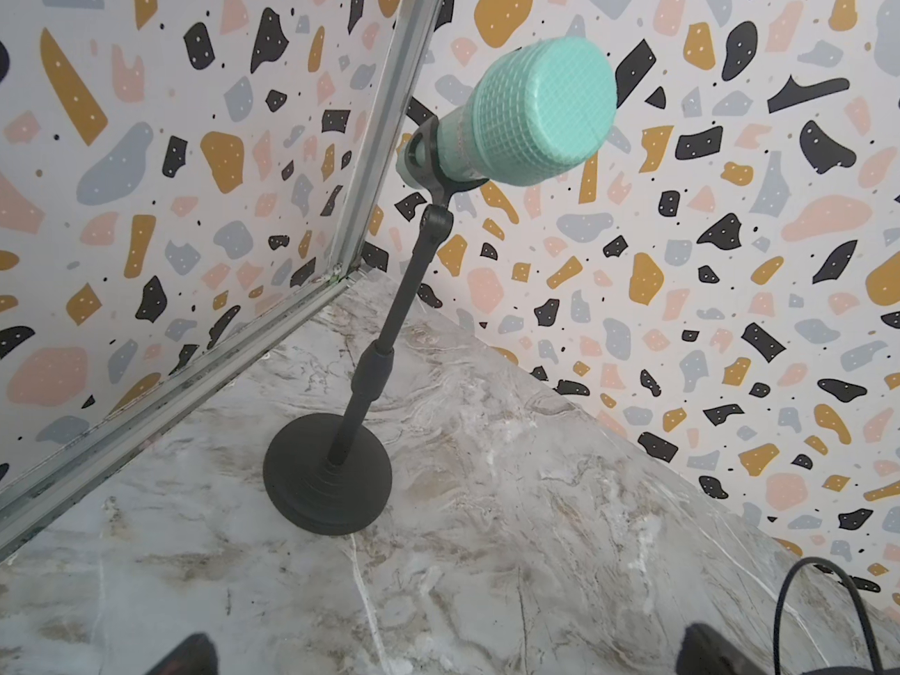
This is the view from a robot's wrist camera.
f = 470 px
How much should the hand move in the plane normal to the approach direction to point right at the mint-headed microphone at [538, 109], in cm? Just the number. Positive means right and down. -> (3.3, -9.8)
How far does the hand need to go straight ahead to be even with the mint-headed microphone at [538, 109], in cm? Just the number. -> 11.6
